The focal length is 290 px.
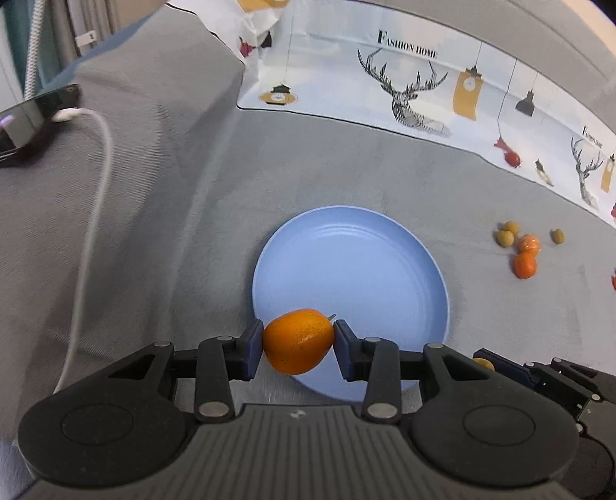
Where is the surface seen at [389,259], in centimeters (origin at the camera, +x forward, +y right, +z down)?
(28.9, 9.1, 0.2)

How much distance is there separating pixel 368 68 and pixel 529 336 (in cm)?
52.4

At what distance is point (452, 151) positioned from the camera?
0.416 metres

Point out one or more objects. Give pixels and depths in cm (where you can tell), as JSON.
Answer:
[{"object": "blue plate", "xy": [358, 269], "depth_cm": 28.1}, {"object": "orange kumquat", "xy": [298, 340], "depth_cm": 12.5}, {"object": "phone", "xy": [27, 115]}, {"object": "printed deer-pattern cloth", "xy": [415, 88], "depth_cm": 46.2}, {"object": "white charging cable", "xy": [101, 187]}]

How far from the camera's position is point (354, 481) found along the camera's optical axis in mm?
39

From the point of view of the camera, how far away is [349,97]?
44.4 centimetres

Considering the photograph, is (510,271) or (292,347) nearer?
(292,347)

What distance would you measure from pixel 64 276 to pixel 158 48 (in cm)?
23.3

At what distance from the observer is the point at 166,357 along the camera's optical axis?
0.275 ft

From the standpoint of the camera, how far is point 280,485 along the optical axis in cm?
3.9

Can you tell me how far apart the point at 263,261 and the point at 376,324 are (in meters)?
0.120

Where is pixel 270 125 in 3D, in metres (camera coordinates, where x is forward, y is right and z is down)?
(0.382, -0.045, -0.191)

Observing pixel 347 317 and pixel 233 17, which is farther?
pixel 233 17

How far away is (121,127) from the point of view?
6.30 inches

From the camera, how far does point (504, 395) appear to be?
5.6 centimetres

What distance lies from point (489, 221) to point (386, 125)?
22.2 cm

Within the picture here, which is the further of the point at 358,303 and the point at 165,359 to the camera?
the point at 358,303

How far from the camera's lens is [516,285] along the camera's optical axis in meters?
0.309
